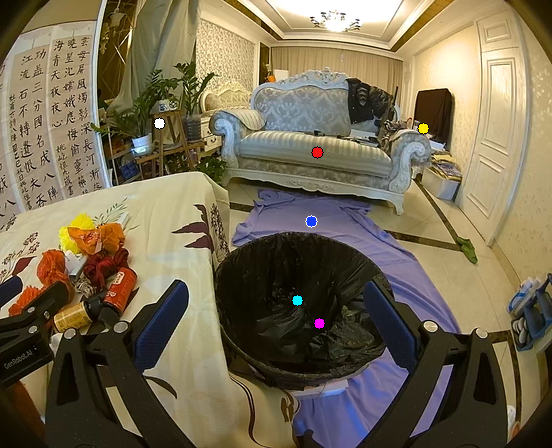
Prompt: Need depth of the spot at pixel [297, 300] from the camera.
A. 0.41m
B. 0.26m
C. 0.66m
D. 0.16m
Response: A. 0.41m

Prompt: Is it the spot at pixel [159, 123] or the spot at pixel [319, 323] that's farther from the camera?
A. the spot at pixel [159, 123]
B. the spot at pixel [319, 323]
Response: A. the spot at pixel [159, 123]

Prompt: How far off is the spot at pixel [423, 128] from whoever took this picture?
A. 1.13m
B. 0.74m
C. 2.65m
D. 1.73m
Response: C. 2.65m

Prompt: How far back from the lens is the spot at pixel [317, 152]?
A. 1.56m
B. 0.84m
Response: A. 1.56m

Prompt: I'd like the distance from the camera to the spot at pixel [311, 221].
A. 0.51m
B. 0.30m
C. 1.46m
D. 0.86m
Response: C. 1.46m

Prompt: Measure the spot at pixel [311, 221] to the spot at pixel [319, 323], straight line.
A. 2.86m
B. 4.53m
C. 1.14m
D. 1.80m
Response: C. 1.14m

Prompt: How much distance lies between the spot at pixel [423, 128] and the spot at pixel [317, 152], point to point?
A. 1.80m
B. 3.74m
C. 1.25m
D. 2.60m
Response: D. 2.60m

